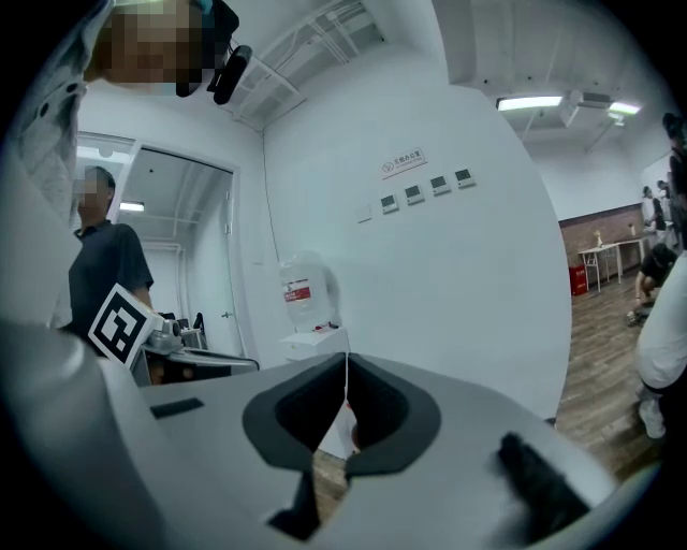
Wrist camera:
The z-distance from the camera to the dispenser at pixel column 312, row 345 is 73.8 centimetres.
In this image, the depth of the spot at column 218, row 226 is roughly 138.4 centimetres.
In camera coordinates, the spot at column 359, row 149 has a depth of 89.3 centimetres.
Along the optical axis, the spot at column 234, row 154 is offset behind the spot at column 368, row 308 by 35.7 centimetres.
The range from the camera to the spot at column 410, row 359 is 77.6 centimetres.
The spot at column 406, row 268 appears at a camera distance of 78.7 centimetres.
